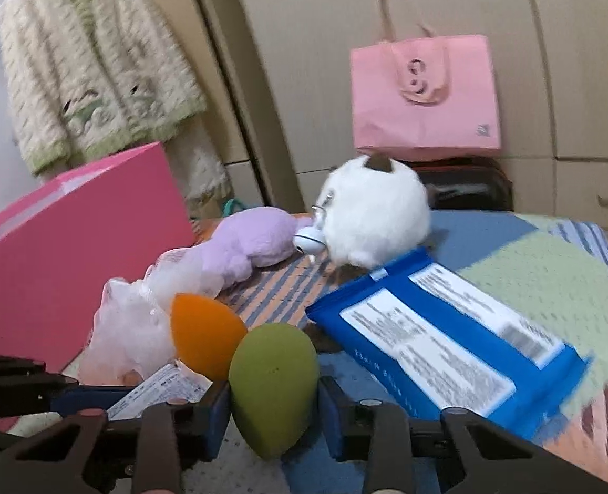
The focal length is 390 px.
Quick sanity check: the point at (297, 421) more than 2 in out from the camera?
Yes.

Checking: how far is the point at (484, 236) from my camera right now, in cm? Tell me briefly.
Along the camera's viewing axis, the point at (484, 236) is 27.4 cm out.

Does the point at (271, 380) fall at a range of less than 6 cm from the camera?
No.

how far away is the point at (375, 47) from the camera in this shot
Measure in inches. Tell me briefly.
Looking through the camera, the point at (375, 47) is about 31.2 in away.

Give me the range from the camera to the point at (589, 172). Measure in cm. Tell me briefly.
The point at (589, 172) has a depth from the camera of 76.7 cm.

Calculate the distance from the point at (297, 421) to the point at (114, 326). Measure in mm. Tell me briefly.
The distance separating the point at (297, 421) and the point at (114, 326) is roughly 128 mm.

